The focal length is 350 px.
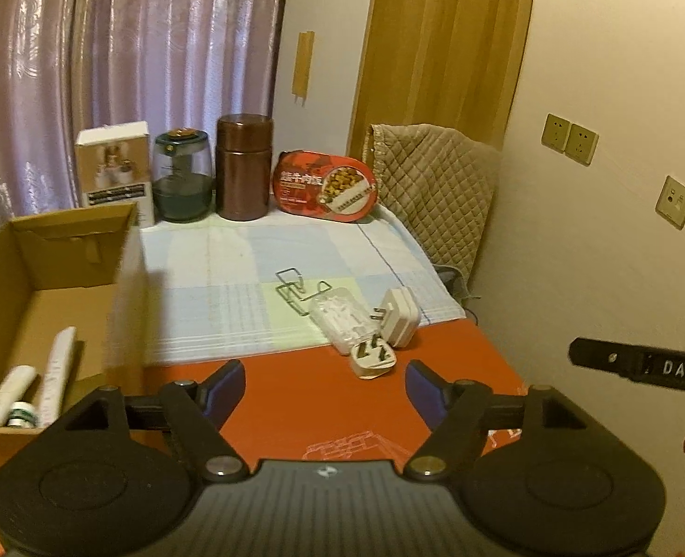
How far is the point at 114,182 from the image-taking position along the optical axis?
498 millimetres

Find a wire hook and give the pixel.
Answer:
(296,289)

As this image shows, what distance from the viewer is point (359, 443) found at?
0.33 m

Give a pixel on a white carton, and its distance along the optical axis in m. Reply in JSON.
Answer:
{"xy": [113, 172], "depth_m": 0.488}

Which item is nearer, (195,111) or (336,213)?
(336,213)

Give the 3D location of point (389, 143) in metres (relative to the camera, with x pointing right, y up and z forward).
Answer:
(0.107, 0.304, 0.741)

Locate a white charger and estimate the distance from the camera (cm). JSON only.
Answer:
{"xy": [398, 318], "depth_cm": 41.8}

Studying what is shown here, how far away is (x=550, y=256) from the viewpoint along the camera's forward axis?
84.9cm

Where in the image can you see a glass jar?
(181, 175)

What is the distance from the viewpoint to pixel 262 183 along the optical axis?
645 mm

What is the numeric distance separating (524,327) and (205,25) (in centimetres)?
159.5

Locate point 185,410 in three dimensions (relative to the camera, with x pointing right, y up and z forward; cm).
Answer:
(-4.0, -3.4, 7.9)

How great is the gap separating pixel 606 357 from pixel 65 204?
1847 mm

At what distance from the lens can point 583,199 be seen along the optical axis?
0.73 meters

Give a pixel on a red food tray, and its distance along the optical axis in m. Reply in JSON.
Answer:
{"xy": [324, 185], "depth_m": 0.681}

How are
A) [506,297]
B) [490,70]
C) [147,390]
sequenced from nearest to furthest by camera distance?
[147,390]
[490,70]
[506,297]

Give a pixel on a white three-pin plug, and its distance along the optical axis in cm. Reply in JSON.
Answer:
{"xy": [373, 358], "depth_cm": 40.2}

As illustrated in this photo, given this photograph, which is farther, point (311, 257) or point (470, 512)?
point (311, 257)

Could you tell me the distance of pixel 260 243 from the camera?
1.975 feet

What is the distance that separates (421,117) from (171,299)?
2.308 feet

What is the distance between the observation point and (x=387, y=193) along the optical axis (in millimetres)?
805

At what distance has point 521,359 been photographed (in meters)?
0.97

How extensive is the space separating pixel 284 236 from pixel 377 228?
0.643 feet
